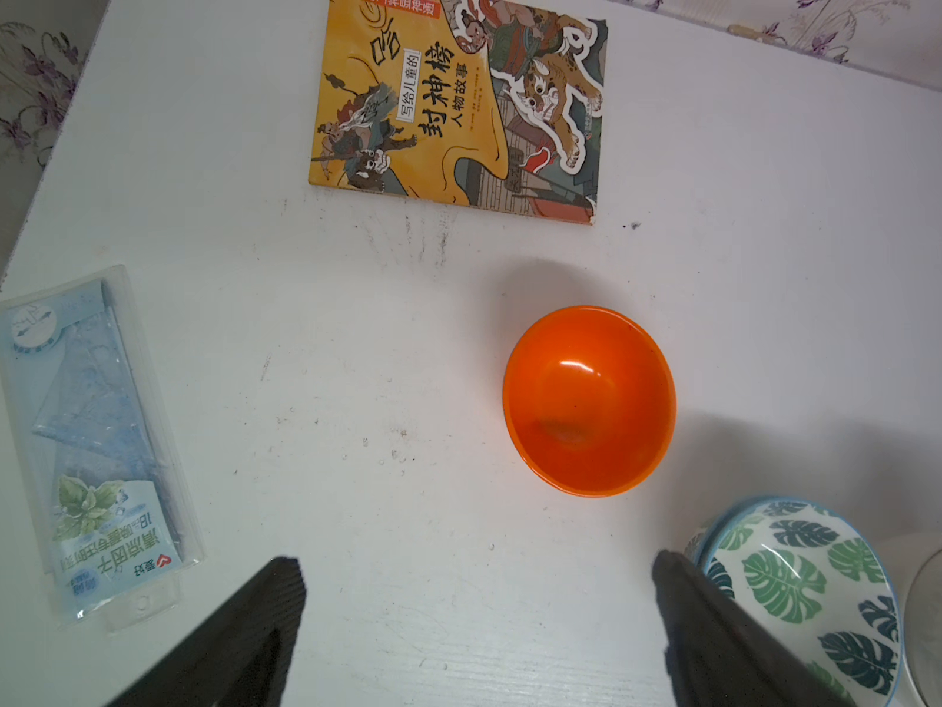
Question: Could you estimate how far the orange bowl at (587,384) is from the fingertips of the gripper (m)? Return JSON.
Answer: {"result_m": 0.216}

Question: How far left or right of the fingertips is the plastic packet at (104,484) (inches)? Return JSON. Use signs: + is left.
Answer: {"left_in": 9.6}

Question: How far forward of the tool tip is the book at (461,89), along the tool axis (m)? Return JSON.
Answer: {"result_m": 0.317}

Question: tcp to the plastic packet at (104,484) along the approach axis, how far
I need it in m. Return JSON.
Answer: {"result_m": 0.130}

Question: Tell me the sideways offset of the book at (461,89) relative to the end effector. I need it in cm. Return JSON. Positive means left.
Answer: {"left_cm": 1.5}

